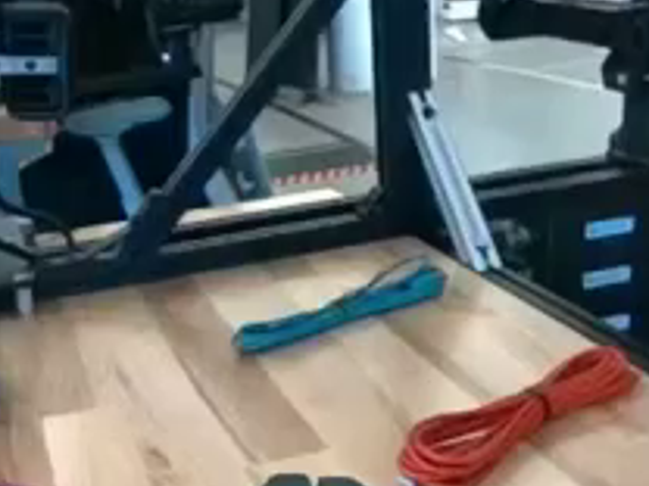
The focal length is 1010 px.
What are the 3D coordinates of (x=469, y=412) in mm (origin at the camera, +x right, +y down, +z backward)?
(68, 82, -484)

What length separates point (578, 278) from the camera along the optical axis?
90.2 centimetres

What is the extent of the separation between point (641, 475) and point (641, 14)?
495mm

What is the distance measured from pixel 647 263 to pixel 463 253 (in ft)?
0.782

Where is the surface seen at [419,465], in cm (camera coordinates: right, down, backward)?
(4.2, 10.0, -45.0)

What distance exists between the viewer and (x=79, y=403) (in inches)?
22.44

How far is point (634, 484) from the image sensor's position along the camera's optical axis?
451mm

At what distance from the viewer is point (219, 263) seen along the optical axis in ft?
2.610

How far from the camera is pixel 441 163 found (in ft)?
2.619

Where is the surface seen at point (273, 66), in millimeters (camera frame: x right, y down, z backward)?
(-41, -129, -772)

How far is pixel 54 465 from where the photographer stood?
49.5cm

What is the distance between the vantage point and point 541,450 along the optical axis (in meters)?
0.487

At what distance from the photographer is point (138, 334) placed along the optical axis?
26.23 inches

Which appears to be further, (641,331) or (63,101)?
(641,331)

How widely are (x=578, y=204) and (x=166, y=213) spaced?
356 millimetres

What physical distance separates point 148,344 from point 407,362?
173 millimetres

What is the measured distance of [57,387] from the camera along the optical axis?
592mm

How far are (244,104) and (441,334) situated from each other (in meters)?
0.250

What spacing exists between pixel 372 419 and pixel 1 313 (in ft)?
1.095
